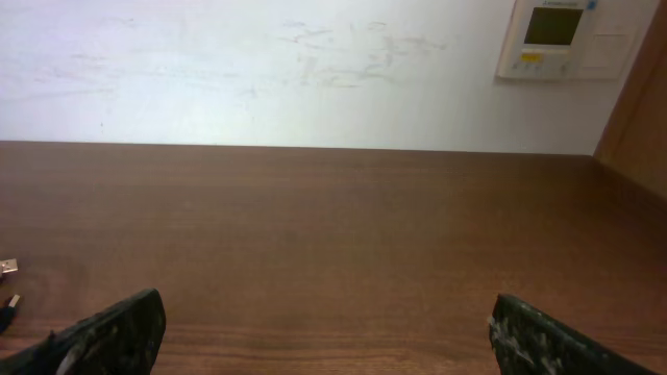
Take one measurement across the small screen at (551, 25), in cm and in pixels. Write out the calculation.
Real span: about 8.0 cm
Edges: (528, 25), (576, 27)
Span in pixels = sqrt((576 - 528)^2 + (27 - 25)^2) = 48 px
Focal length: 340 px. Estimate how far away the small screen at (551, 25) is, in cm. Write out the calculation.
Distance = focal length * real span / span in pixels = 340 * 8.0 / 48 = 56.7 cm
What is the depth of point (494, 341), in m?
0.094
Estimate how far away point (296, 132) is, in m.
0.617
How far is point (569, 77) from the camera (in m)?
0.584
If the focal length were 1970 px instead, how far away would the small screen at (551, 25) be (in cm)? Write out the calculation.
Distance = focal length * real span / span in pixels = 1970 * 8.0 / 48 = 328.3 cm
